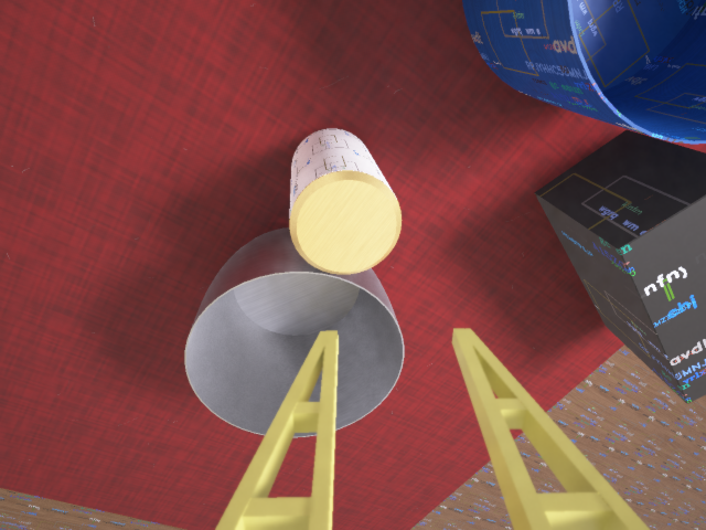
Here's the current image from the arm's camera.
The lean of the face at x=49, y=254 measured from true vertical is 90 degrees.
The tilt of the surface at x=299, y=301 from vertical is 90 degrees.
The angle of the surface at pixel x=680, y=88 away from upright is 1 degree.
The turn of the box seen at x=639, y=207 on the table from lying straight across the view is 53 degrees.
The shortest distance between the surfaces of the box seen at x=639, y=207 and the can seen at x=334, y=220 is 0.153 m.
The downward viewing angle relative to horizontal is 60 degrees.
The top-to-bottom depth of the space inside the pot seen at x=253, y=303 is 0.107 m.
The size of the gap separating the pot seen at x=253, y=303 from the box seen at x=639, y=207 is 0.156 m.
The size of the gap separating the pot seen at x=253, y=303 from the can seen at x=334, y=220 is 0.004 m.
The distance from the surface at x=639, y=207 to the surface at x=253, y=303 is 0.323 m.
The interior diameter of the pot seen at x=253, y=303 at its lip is 0.153 m.
